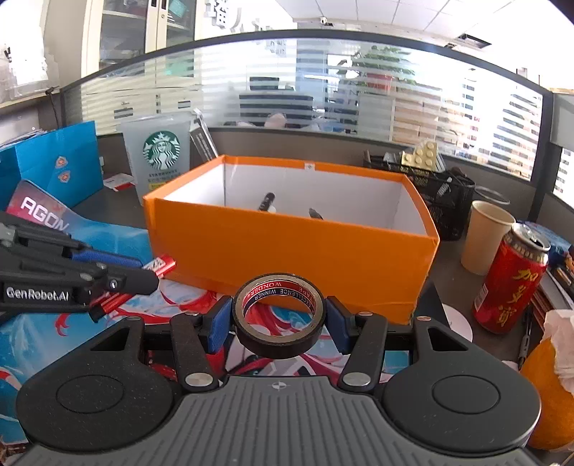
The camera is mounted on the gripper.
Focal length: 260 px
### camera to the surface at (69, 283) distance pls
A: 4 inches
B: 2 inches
A

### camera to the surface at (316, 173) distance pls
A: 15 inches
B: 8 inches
A

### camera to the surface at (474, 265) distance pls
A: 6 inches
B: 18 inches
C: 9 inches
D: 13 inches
D

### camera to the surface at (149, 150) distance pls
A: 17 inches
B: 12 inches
A

